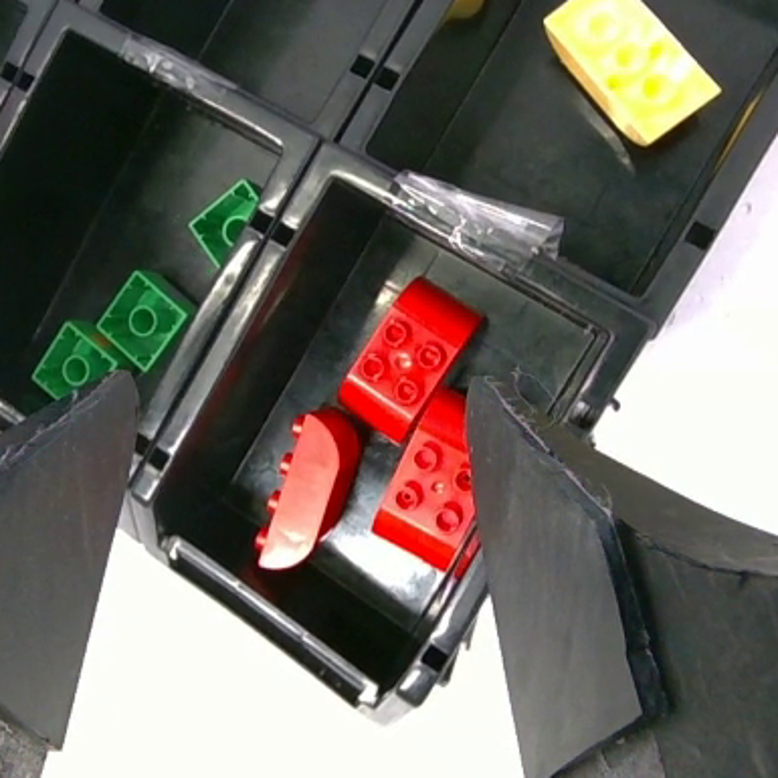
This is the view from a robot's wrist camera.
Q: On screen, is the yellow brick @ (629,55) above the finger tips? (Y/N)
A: Y
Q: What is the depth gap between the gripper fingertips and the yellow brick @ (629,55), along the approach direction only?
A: ~18 centimeters
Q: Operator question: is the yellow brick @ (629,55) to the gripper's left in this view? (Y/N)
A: N
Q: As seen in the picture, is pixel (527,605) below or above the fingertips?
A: below
